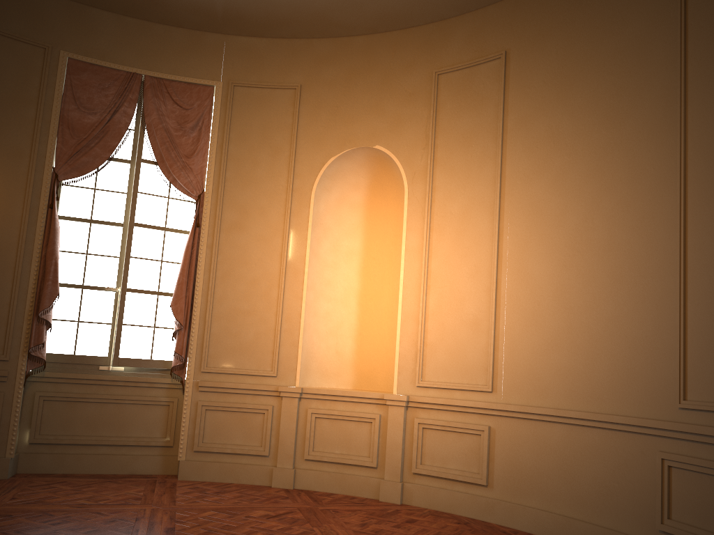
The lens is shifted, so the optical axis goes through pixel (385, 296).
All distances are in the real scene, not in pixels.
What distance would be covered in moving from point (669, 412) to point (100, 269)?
490 cm

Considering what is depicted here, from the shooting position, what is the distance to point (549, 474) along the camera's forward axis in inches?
172

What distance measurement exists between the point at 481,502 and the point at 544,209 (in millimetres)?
2280

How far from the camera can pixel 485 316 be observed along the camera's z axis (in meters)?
4.94

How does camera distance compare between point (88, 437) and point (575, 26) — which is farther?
point (88, 437)

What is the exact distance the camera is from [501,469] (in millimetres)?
4664

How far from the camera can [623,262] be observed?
4071mm

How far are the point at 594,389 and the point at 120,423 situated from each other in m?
4.17

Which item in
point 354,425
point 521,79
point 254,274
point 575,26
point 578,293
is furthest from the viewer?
point 254,274

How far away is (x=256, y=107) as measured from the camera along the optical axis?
6.00m

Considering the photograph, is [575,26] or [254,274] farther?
[254,274]

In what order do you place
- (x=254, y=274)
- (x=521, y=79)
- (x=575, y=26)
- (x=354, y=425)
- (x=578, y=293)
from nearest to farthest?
1. (x=578, y=293)
2. (x=575, y=26)
3. (x=521, y=79)
4. (x=354, y=425)
5. (x=254, y=274)

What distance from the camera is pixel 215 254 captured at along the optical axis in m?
5.79

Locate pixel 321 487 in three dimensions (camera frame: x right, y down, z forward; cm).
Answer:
(-56, 168, 540)

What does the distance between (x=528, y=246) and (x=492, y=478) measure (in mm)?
1794

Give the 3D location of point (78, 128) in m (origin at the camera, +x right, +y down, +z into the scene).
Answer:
(-2.77, -1.51, 5.58)

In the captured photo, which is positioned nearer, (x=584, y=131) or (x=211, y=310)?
(x=584, y=131)

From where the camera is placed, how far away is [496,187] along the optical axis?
5016 mm

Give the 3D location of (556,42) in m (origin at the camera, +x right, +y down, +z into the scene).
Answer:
(1.33, -1.97, 4.80)

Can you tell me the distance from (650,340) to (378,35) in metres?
3.83

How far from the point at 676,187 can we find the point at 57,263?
487 centimetres

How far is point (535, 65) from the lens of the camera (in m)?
4.93

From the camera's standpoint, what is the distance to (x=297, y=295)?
18.8ft
